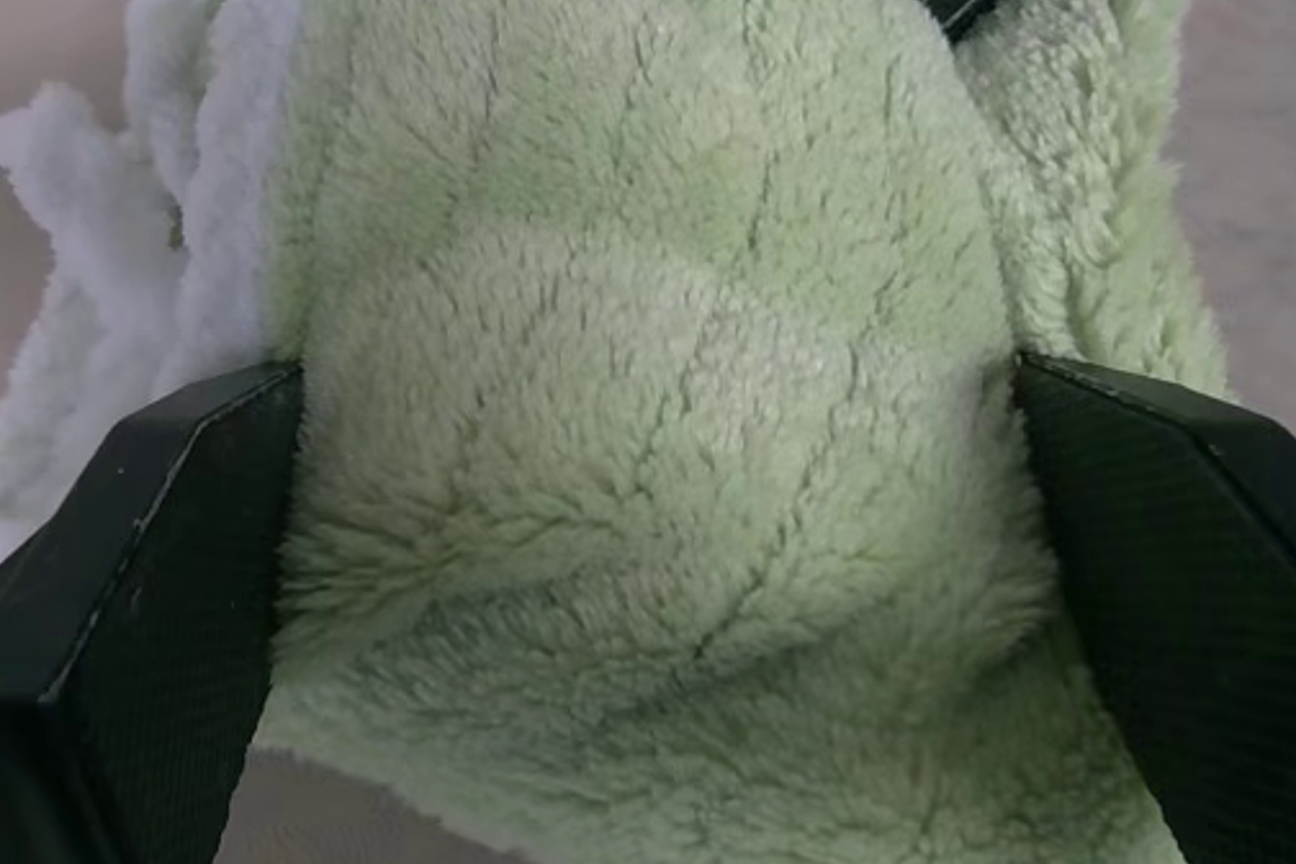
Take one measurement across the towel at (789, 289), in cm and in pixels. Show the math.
True span: about 11.5 cm
Endpoints: (51, 286), (1200, 292)
Apparent span = sqrt((1200 - 51)^2 + (292 - 286)^2) = 1149 px
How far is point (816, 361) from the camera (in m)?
0.084
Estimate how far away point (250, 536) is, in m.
0.077
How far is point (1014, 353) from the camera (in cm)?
9.2
